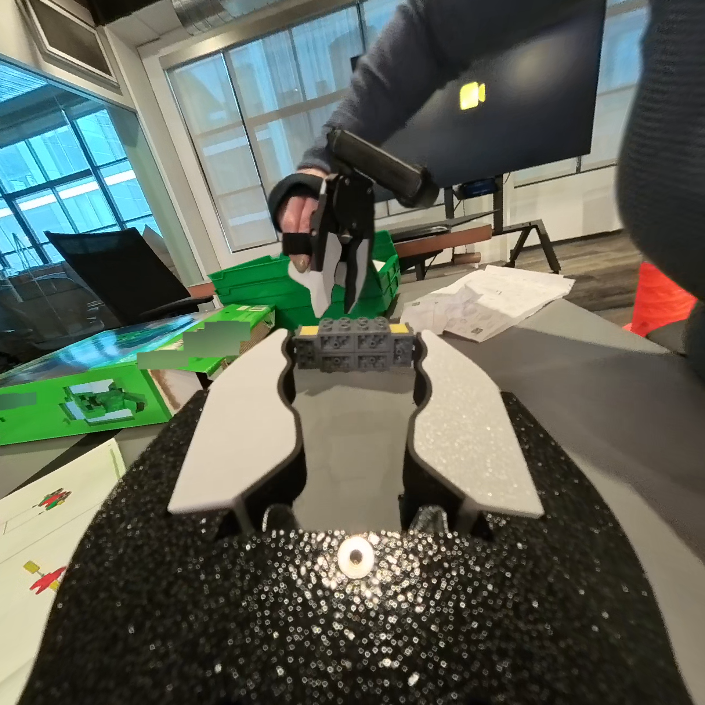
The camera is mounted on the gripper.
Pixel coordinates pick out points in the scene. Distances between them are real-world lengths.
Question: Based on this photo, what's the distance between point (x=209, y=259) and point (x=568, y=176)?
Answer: Roughly 449.7 centimetres in a straight line.

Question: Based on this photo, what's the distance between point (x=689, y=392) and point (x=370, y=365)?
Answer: Roughly 25.0 centimetres in a straight line.

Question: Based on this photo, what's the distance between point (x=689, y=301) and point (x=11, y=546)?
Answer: Roughly 195.6 centimetres in a straight line.

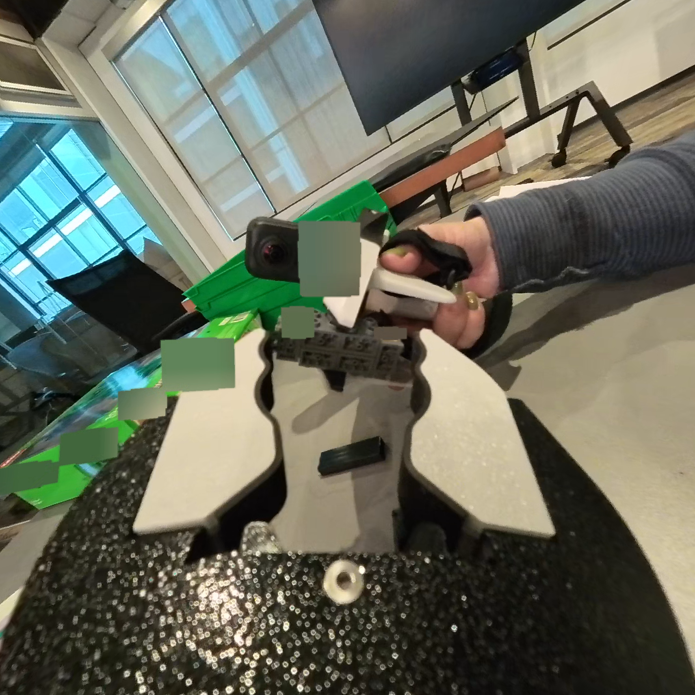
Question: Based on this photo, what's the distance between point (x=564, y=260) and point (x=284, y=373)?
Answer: Roughly 30.0 centimetres in a straight line.

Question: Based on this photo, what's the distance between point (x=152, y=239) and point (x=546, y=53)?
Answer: Roughly 451.8 centimetres in a straight line.

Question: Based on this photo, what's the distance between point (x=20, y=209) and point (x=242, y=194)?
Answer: Roughly 279.1 centimetres in a straight line.

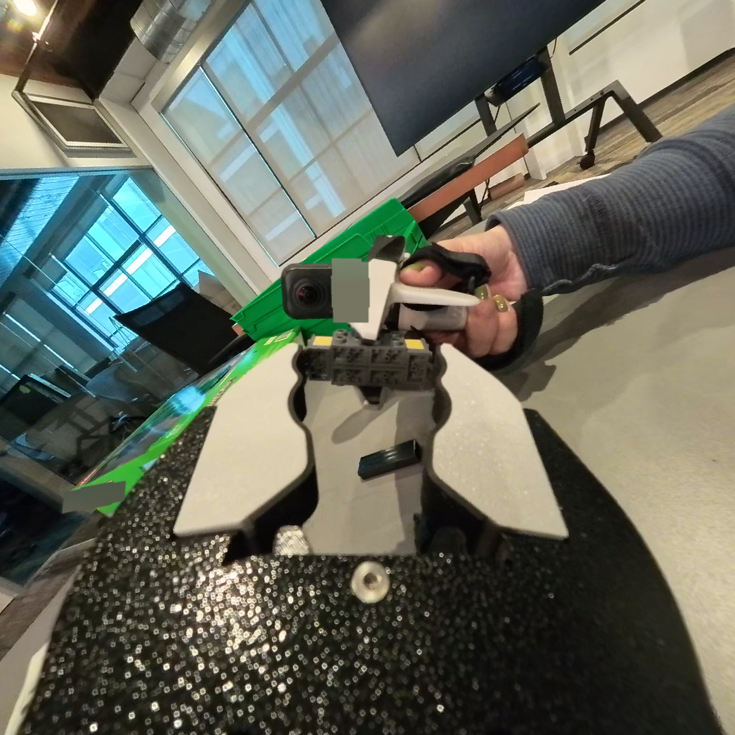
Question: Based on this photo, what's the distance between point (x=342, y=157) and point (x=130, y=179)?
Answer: Roughly 250.9 centimetres in a straight line.

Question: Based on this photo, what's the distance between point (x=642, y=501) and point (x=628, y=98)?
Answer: Roughly 294.8 centimetres in a straight line.

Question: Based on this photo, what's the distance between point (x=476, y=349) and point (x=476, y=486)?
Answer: Roughly 15.0 centimetres in a straight line.

